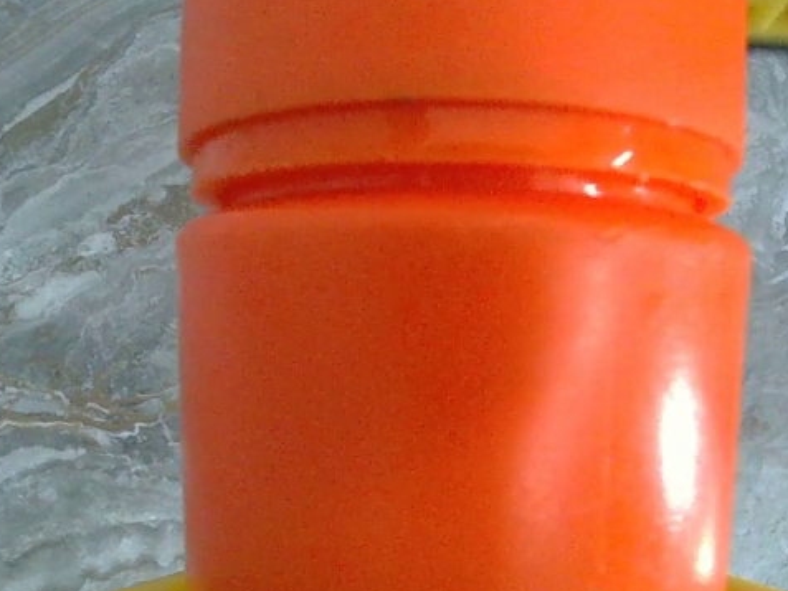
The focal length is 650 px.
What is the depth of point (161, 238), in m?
0.32
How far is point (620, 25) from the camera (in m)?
0.05
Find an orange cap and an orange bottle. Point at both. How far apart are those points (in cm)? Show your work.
Orange cap: pixel (635, 35), depth ≈ 5.0 cm
Orange bottle: pixel (463, 288), depth ≈ 4.8 cm
Gap in the image plane ≈ 2.4 cm
Depth gap = 5.0 - 4.8 = 0.2 cm
Straight-line distance = √(gap in the image plane² + depth gap²) = √(2.4² + 0.2²) = 2.4 cm
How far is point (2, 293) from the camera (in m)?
0.30
